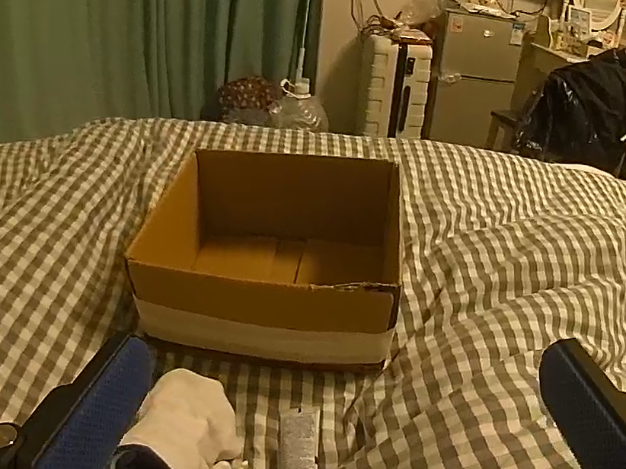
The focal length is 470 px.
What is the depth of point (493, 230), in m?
0.534
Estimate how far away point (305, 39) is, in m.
2.380
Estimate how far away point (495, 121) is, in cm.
185.5
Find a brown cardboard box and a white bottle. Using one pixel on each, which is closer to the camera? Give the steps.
Brown cardboard box: at (269, 256), depth: about 51.3 cm
White bottle: at (298, 108), depth: about 184.8 cm
Compare the depths: 51.3 < 184.8
Answer: brown cardboard box
